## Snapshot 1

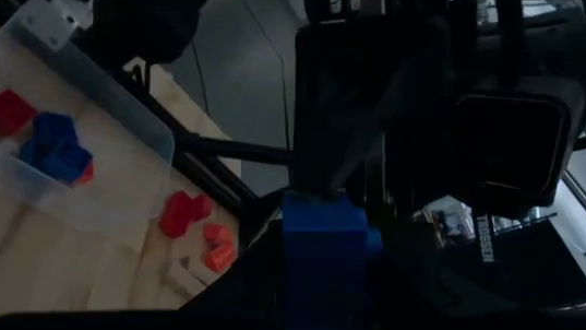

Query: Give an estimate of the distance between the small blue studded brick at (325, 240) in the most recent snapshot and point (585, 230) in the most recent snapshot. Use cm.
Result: 278.0
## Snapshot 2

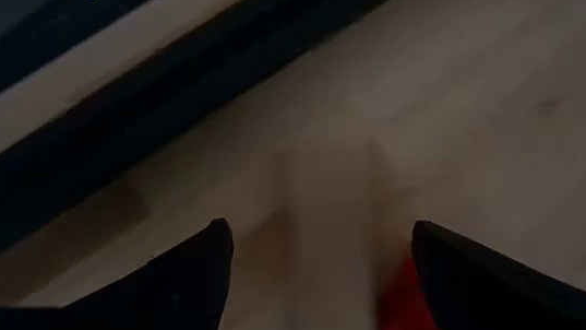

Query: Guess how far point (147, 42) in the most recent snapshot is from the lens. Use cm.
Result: 10.9
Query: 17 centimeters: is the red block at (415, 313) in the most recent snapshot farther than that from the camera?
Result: No.
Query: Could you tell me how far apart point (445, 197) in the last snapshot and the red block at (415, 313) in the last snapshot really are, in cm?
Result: 4.3
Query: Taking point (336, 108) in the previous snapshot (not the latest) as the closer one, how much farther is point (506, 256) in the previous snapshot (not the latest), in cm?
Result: 142.7
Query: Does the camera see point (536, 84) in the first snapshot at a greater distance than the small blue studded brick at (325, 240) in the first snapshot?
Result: Yes.
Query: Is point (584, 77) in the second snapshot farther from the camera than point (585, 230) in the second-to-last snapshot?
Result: No.
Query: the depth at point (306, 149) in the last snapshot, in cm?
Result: 12.3
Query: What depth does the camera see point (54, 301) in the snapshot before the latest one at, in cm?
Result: 32.1
